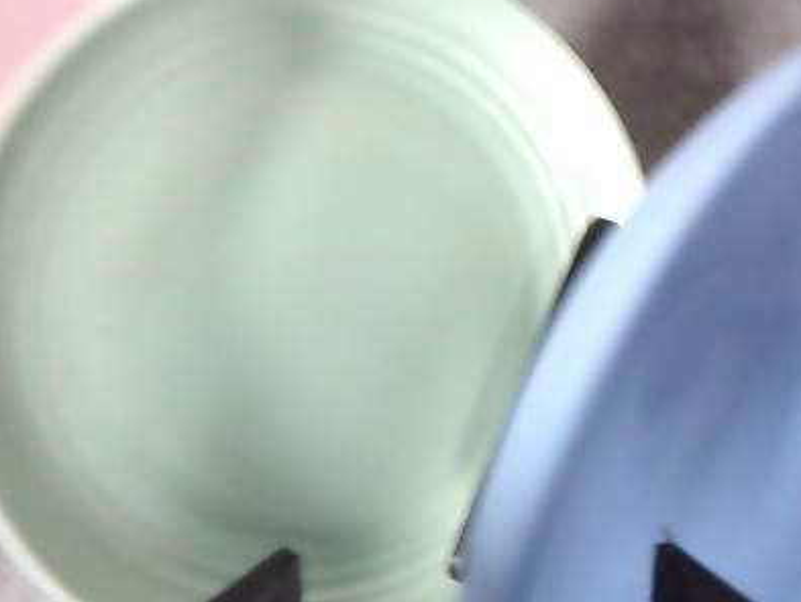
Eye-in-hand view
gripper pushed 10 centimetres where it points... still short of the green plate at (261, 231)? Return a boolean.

true

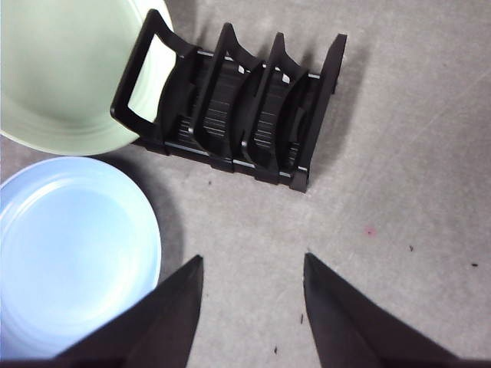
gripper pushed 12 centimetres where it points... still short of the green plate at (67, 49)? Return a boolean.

true

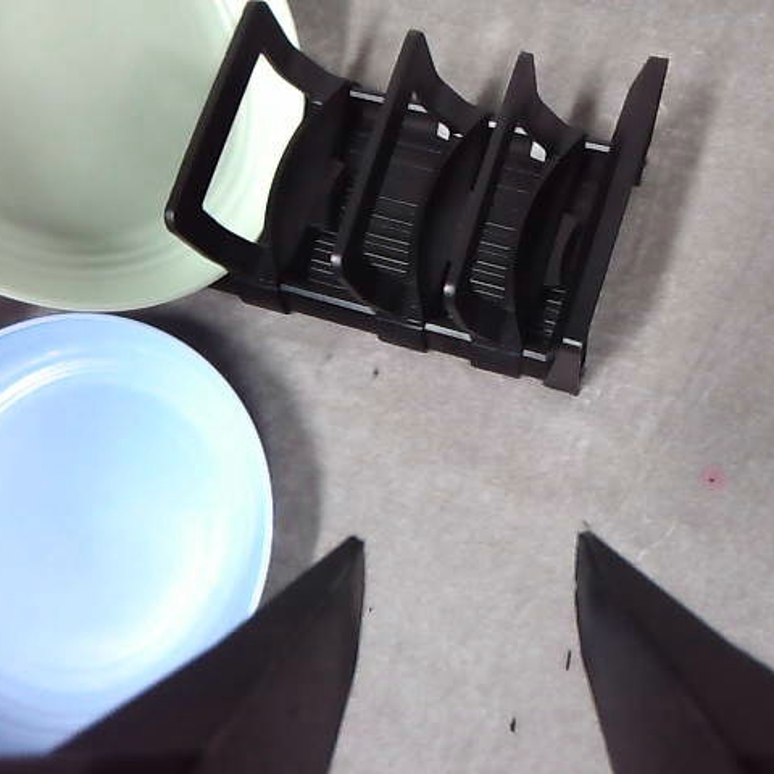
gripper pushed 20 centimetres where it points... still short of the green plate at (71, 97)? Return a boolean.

true

